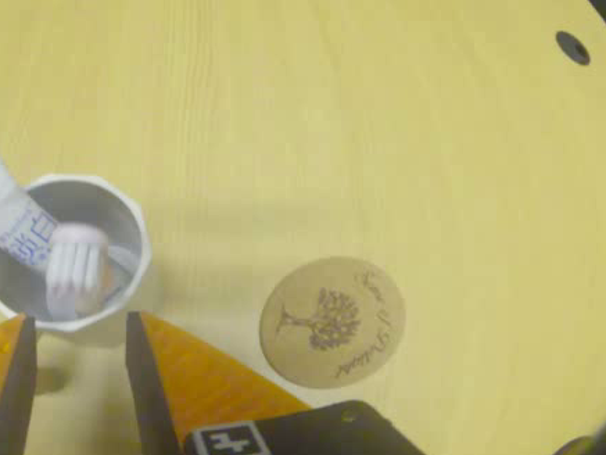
How far off is the coaster located at column 333, row 321 from whoever took this picture? No need to be exact. Don't use digits. two hundred eighty millimetres
From where this photo was taken, how far away is the tabletop located at column 297, row 93? No need to be exact. Don't use digits. three hundred fifty-two millimetres
Judging from the image, how far is the coaster located at column 333, row 321 from the tabletop located at column 297, row 93? No need to be exact. Don't use digits. two hundred one millimetres
how far is the spot at column 240, row 408 from the spot at column 358, row 117 in real life
No need to be exact. Don't use digits. two hundred ninety-four millimetres
What's the distance to the spot at column 294, row 405 from the camera position? No need to be exact. Don't use digits. one hundred seven millimetres
From the camera's point of view, is the spot at column 420, row 353 or the spot at column 358, row 117 farther away? the spot at column 358, row 117
